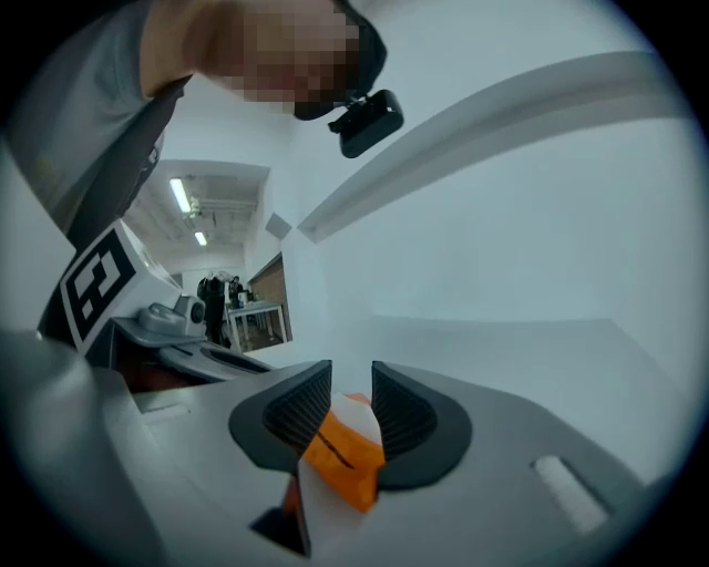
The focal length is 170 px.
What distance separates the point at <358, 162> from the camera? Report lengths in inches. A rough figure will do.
Looks like 28 in.
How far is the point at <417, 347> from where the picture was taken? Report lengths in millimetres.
Maybe 458 mm.
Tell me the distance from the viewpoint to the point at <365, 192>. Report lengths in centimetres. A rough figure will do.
92 cm or so.
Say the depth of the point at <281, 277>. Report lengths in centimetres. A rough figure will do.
232 cm.
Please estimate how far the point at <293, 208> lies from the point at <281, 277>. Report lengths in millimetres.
About 1256 mm.
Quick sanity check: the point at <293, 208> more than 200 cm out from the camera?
Nope.
